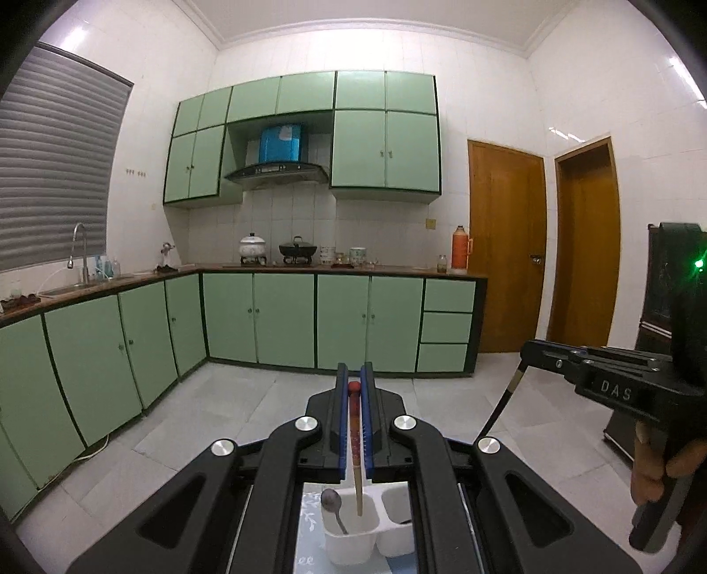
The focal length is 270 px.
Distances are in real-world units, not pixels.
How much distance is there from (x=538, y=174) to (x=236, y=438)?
10.802 feet

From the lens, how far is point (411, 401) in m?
1.635

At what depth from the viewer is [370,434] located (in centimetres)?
7.8

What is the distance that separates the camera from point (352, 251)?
6.187ft

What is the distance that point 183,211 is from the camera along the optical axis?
2221 millimetres

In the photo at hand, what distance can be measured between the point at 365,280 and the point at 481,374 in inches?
48.42

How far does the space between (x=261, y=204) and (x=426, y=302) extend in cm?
167.9

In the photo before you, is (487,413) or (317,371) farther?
(317,371)

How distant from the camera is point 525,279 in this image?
2.283 meters

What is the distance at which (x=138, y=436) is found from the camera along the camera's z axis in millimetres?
977

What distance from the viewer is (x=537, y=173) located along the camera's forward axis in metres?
2.046

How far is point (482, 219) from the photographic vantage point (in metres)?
2.199

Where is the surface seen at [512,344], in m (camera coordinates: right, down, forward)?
(1.641, 0.451, 2.423)

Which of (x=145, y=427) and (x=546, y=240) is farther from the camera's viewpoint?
(x=546, y=240)

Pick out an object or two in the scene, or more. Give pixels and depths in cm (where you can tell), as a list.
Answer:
- white two-part holder (353, 537)
- red-topped wooden chopstick (355, 436)
- metal spoon (332, 504): 28.1 cm

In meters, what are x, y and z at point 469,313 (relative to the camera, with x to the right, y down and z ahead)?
(0.831, 0.095, 1.809)

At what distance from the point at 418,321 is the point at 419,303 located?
0.422ft

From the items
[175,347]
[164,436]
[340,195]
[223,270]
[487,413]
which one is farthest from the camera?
[340,195]
